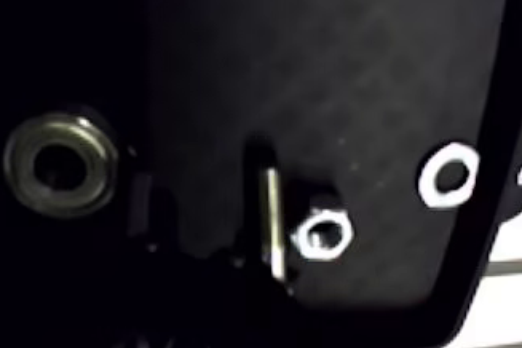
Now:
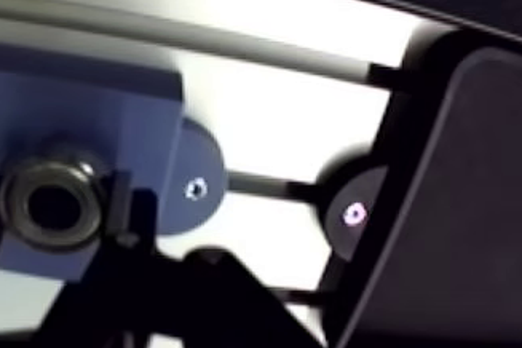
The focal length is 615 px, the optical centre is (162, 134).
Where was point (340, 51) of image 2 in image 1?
out of view
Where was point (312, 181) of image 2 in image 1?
out of view
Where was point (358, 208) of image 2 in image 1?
out of view
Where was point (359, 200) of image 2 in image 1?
out of view
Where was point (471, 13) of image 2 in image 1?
out of view
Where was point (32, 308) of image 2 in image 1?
out of view
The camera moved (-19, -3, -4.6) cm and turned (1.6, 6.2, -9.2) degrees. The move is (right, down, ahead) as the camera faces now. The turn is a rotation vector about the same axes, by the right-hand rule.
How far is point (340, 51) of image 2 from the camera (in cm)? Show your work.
Same point in image 1: out of view, so can't triangulate
Depth by eye ≈ 20.0 cm
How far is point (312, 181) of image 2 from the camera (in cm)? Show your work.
Same point in image 1: out of view, so can't triangulate
Depth by eye ≈ 22.1 cm
